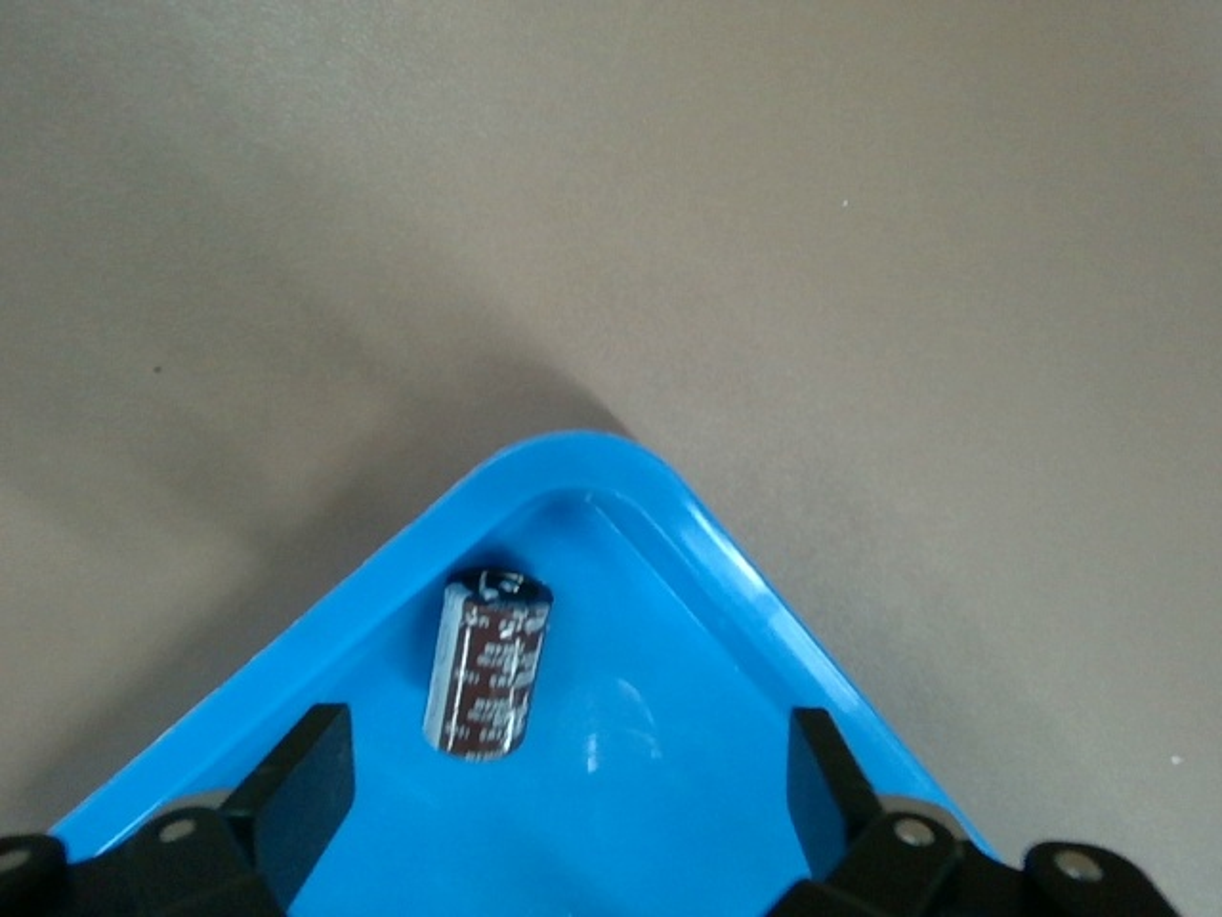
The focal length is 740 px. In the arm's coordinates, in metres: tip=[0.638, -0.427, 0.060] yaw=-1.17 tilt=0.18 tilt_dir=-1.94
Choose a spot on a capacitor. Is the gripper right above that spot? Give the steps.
Capacitor: at (493, 610)
Going straight down, the gripper lands at: (556, 630)
Offset right in the image ~ -0.017 m
Offset up in the image ~ 0.019 m
Image right, in the arm's axes = (cos(yaw), sin(yaw)) = (cos(-1.17), sin(-1.17)) = (0.390, -0.921)
Image up, in the arm's axes = (-sin(yaw), cos(yaw)) = (0.921, 0.390)
Move = offset right * image right + offset up * image up = -0.017 * (0.390, -0.921) + 0.019 * (0.921, 0.390) = (0.011, 0.023) m
Target = tip + move = (0.638, -0.427) + (0.011, 0.023) = (0.649, -0.404) m
Length of the move = sqrt(0.011**2 + 0.023**2) = 0.025 m
Lined up (within 0.02 m)? 0.025 >= 0.02, so no
